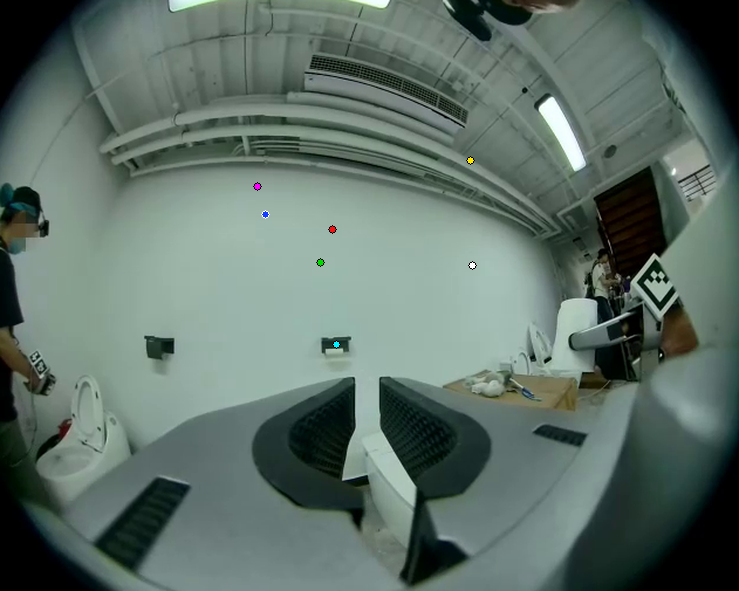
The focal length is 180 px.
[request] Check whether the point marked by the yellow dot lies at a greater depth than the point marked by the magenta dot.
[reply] Yes.
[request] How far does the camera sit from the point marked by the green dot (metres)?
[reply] 1.23 m.
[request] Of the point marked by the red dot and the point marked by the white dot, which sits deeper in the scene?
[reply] The point marked by the white dot.
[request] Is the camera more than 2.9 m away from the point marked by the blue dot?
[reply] No.
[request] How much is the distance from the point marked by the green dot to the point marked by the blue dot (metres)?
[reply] 0.58 m.
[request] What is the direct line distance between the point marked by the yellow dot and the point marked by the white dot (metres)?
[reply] 1.09 m.
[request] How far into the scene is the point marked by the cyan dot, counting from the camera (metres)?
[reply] 1.14 m.
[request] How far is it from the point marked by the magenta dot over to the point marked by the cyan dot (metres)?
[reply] 1.40 m.
